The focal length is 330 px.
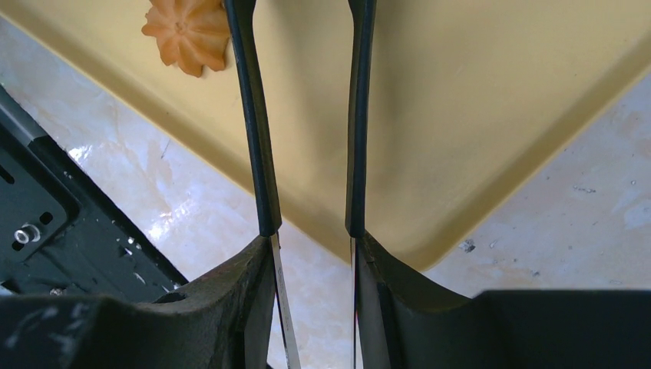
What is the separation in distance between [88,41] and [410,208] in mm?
185

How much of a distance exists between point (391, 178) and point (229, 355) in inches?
4.93

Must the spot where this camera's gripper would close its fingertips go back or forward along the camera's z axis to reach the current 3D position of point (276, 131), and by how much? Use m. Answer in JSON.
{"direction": "forward", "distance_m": 0.023}

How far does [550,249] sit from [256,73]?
179 mm

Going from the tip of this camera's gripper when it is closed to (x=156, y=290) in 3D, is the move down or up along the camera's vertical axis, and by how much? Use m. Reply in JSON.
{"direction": "down", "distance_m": 0.052}

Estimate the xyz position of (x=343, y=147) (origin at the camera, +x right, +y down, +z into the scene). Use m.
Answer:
(0.009, -0.020, 0.170)

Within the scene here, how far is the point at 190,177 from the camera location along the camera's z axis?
0.647ft

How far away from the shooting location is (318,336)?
0.227 metres

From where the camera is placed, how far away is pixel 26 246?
21.8cm

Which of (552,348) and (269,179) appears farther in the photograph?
(269,179)

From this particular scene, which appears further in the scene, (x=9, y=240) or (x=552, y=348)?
(x=9, y=240)

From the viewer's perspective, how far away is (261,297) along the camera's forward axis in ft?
0.323

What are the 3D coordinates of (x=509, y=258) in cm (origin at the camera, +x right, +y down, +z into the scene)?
(10.4, 4.1, 18.8)

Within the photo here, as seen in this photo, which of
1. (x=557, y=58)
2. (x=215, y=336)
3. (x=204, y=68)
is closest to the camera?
(x=215, y=336)

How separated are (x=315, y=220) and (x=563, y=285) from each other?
0.148 meters

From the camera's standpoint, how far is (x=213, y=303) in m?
0.066

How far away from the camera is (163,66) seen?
16.6cm

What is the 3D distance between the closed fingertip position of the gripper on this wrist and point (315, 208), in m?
0.037

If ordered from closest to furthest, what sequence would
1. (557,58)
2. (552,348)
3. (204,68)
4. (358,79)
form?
(552,348) → (358,79) → (557,58) → (204,68)

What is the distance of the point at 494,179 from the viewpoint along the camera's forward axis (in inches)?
6.34

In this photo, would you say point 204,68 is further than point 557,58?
Yes

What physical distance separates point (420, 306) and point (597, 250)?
6.87 inches

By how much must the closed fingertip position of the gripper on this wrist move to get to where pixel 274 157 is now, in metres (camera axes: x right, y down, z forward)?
(-0.023, -0.036, 0.028)

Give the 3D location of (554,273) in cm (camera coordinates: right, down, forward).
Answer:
(13.0, 4.9, 18.7)

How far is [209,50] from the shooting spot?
5.94 inches

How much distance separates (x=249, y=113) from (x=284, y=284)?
0.132 m

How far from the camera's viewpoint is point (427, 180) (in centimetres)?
17.0
